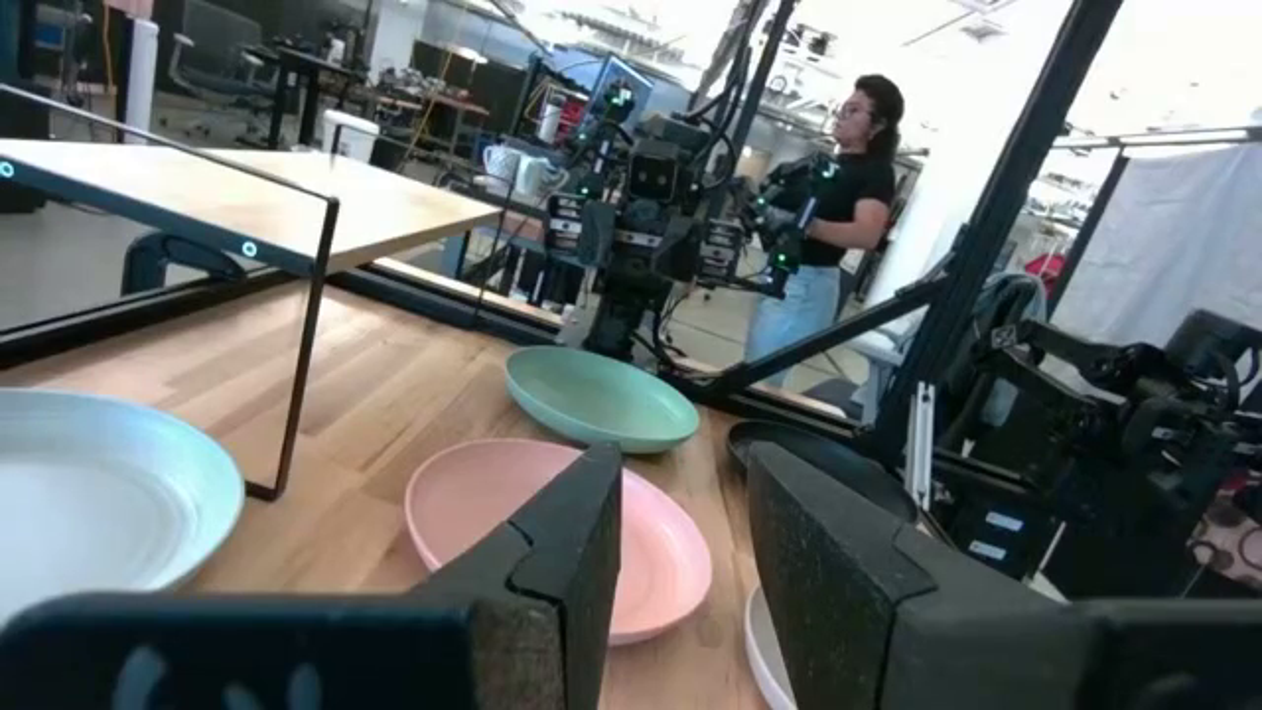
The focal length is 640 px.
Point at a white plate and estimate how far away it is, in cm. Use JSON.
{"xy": [121, 482], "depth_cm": 34.3}
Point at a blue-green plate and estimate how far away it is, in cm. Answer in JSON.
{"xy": [594, 397], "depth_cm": 65.8}
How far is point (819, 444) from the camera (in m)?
0.73
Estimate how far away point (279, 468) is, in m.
0.37
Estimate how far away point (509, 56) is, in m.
4.08
